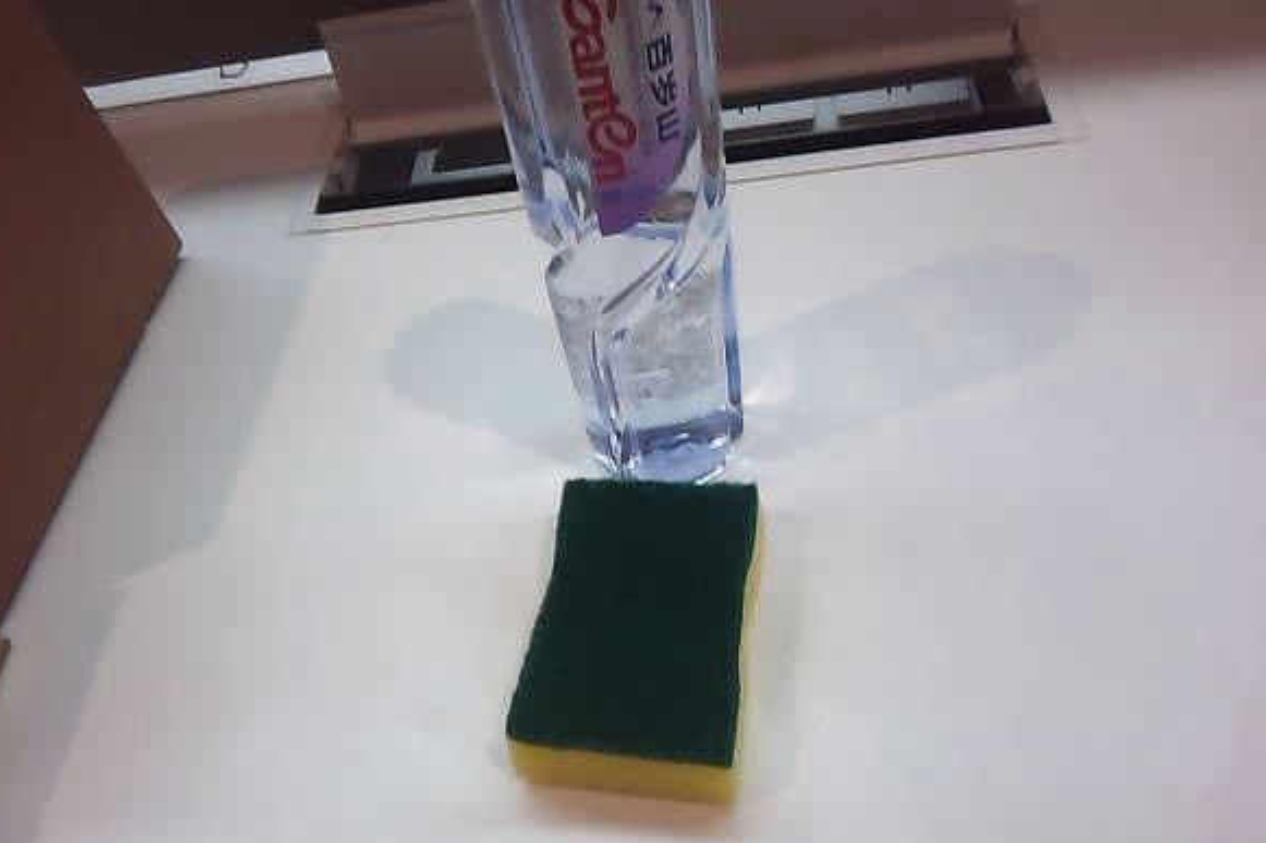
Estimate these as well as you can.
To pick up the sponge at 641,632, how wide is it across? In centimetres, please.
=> ~6.7 centimetres
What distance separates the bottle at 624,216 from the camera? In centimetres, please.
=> ~27.9 centimetres
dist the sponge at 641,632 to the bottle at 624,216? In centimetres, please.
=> ~12.5 centimetres
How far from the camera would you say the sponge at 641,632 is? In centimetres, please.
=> ~31.2 centimetres
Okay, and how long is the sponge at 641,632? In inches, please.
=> ~4.1 inches
